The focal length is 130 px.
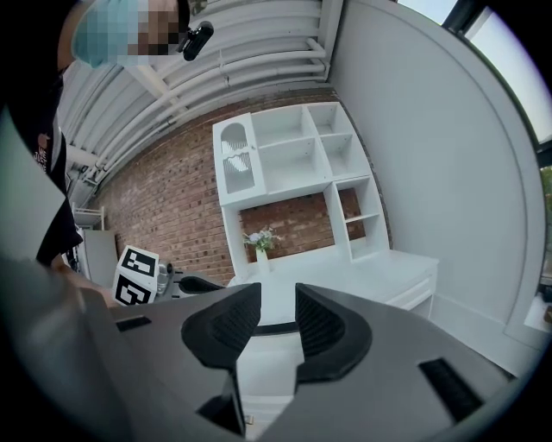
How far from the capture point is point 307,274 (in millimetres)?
742

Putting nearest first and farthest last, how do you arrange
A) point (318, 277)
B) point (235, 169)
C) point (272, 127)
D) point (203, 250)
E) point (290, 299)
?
point (290, 299) → point (318, 277) → point (235, 169) → point (272, 127) → point (203, 250)

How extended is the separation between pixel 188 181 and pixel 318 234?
1.367m

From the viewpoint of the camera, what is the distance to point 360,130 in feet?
3.432

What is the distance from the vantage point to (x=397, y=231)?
0.915m

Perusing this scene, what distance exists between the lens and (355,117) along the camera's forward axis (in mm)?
1039

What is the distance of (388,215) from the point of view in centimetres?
100.3

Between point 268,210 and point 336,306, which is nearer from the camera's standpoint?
point 336,306

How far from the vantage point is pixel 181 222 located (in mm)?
1150

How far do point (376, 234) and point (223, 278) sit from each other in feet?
4.276

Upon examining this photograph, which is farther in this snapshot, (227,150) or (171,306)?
(227,150)

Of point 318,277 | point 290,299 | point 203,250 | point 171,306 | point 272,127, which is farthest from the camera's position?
point 203,250

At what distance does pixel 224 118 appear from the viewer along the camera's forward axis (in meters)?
1.197

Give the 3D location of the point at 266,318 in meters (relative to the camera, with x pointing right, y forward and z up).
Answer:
(-0.042, 0.410, -0.361)

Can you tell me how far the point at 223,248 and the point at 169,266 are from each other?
97.3 centimetres

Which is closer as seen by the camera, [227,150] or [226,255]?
[227,150]

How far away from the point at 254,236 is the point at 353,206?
855mm

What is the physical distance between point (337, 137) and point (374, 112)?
0.495m

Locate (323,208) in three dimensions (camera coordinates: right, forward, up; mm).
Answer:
(391, 1064, 90)

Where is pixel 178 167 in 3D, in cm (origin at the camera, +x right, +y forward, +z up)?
(-109.6, 119.4, 58.0)

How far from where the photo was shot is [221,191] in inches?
30.92

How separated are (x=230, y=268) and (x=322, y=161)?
3.715ft

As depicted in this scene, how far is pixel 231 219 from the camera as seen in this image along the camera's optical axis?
89.7 centimetres
